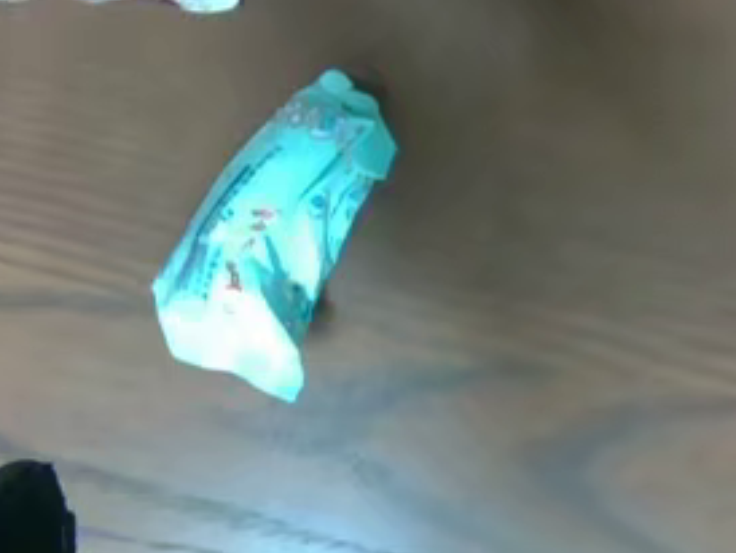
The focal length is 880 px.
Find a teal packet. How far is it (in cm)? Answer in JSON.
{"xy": [251, 261], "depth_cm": 29.0}
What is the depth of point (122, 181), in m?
0.343
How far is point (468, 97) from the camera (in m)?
0.362
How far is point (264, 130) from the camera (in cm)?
32.1
